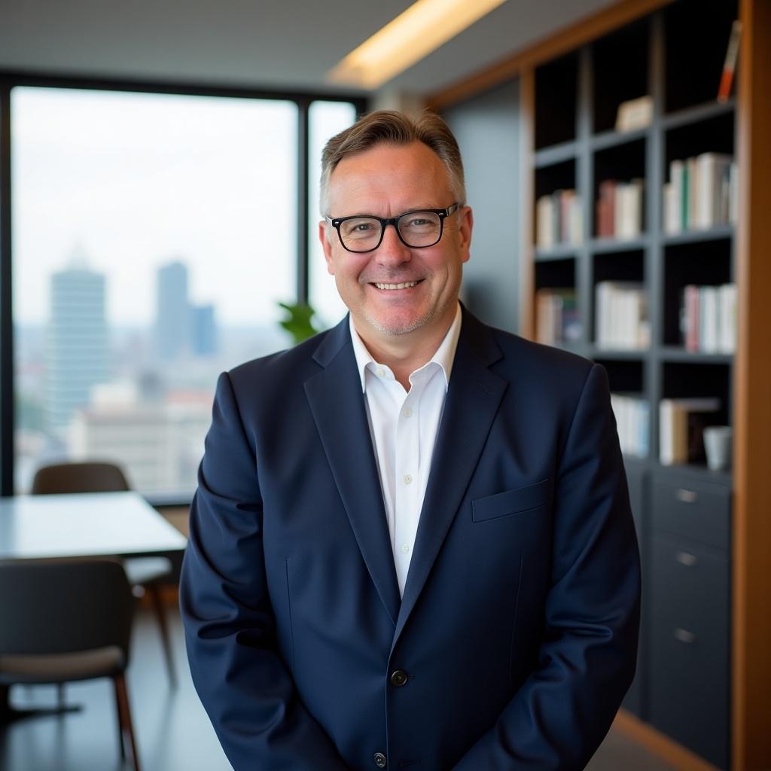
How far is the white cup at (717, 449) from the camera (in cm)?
380.7
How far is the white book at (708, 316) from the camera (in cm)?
384.6
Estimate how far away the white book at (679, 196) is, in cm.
395.7
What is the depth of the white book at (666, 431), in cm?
406.6
